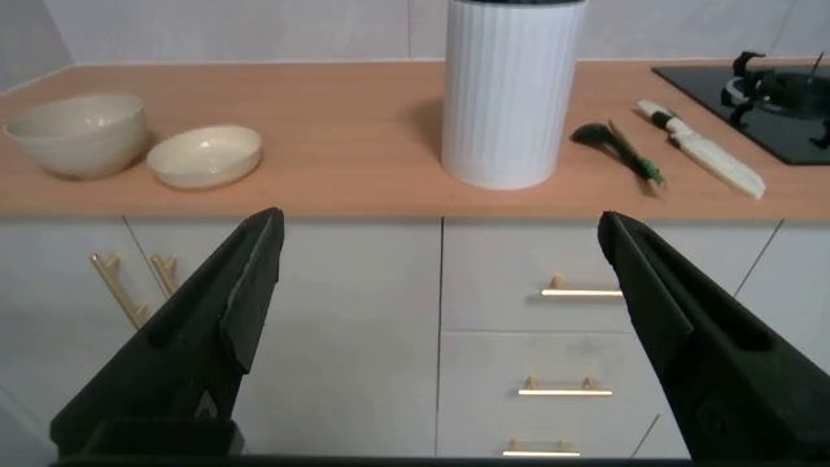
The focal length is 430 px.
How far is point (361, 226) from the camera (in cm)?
49.6
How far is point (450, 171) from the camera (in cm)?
50.6
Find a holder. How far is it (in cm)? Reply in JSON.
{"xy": [510, 88], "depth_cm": 41.0}
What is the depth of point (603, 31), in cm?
86.9
